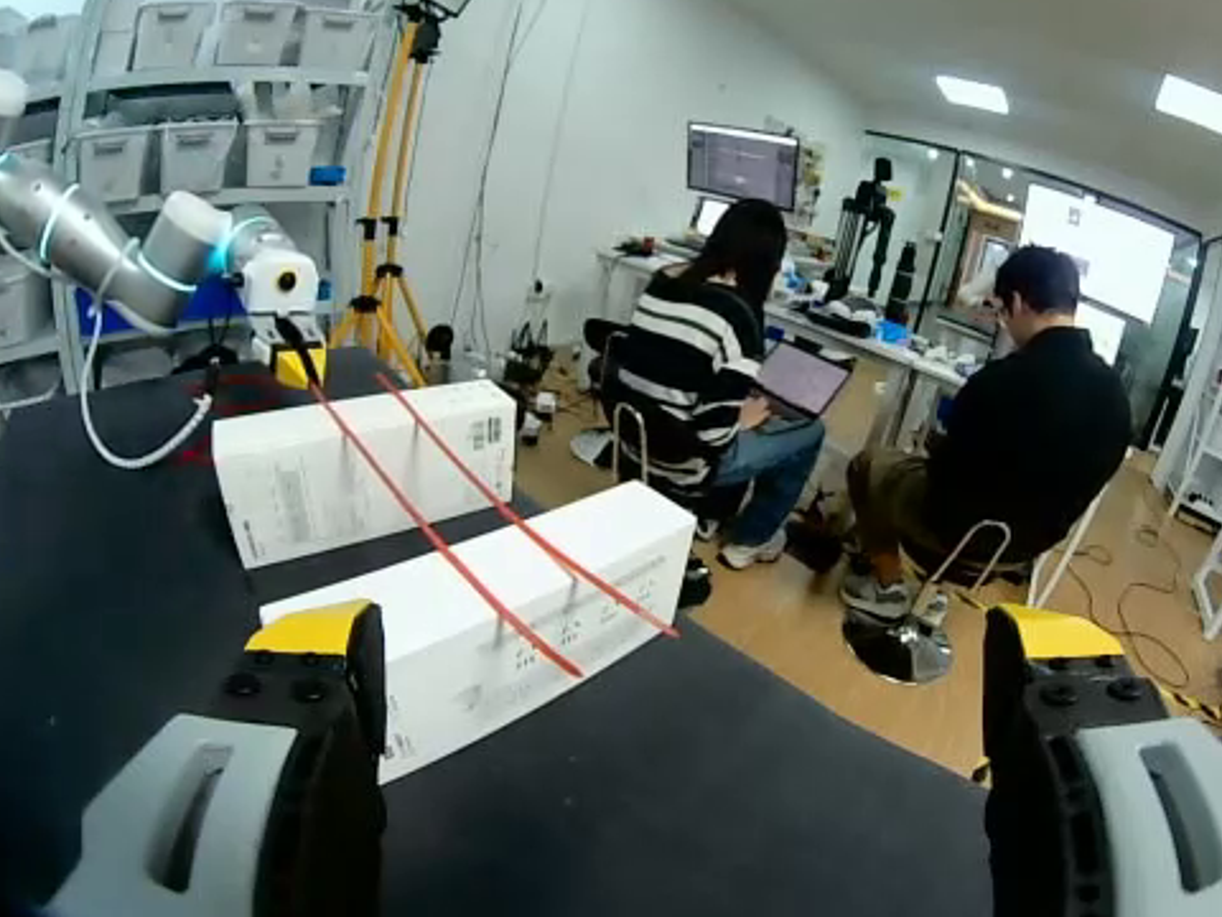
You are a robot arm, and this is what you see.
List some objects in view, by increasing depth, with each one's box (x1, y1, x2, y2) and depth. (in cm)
white cardboard box: [260, 481, 695, 782]; 23.1 cm
white cardboard box: [211, 382, 514, 568]; 33.0 cm
white storage bin: [247, 120, 321, 186]; 125.9 cm
white storage bin: [300, 8, 377, 71]; 127.2 cm
black monitor: [687, 122, 799, 211]; 244.8 cm

